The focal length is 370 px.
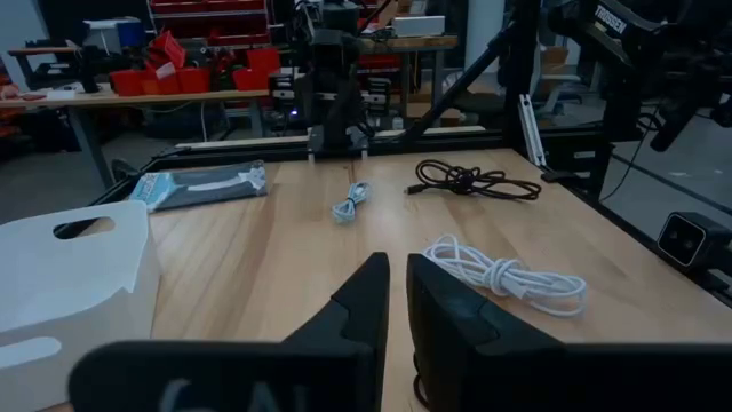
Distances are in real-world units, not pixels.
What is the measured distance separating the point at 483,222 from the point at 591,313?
7.42 inches

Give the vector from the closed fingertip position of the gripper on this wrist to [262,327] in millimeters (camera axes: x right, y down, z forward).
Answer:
(-110, 92, 236)

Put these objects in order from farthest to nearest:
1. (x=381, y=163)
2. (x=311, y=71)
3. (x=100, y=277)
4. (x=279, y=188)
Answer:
1. (x=381, y=163)
2. (x=279, y=188)
3. (x=311, y=71)
4. (x=100, y=277)

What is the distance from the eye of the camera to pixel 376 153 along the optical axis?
30.53 inches

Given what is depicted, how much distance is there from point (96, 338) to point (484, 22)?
3898 mm

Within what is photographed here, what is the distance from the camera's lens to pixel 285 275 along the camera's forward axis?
1.373ft

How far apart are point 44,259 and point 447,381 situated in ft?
1.600

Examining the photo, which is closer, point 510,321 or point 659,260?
point 510,321

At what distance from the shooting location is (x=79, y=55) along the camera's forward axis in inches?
92.84

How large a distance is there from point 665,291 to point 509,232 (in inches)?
6.69

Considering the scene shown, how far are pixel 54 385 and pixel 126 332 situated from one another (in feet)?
0.182

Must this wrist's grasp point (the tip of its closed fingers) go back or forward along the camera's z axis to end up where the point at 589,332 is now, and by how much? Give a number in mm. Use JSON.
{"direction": "forward", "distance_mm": 218}

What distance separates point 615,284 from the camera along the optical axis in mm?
385

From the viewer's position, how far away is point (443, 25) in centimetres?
213.0

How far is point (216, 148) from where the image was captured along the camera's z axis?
80.1cm

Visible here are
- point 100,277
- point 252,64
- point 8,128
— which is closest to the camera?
point 100,277

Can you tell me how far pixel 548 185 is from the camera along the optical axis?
0.607 m

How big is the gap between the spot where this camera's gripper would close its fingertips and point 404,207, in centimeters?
45.3

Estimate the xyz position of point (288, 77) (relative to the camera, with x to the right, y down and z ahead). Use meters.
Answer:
(-0.121, -0.200, 0.558)

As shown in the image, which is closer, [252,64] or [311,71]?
[311,71]

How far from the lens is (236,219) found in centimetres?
54.5

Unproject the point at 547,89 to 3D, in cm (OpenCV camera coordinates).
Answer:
(134.8, -90.4, 278.4)

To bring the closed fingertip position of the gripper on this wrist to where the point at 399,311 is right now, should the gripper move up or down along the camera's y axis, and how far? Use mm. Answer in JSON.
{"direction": "down", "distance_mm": 80}

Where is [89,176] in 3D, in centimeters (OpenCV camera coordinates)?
(-212.7, -24.8, 278.9)

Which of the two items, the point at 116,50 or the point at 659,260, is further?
the point at 116,50

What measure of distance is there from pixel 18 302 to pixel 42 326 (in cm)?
15.2

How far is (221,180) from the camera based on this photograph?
642mm
